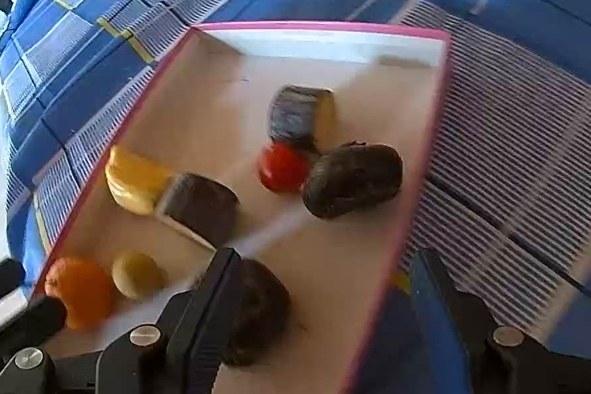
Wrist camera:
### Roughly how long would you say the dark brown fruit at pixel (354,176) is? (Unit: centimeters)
4.5

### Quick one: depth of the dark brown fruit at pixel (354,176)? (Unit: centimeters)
17.1

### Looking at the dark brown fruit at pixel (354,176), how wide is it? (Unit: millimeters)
28

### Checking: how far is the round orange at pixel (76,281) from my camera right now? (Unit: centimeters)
18.4

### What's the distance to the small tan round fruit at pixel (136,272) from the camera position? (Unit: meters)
0.189

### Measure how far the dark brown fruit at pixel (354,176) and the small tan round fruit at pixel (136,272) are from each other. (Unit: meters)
0.123

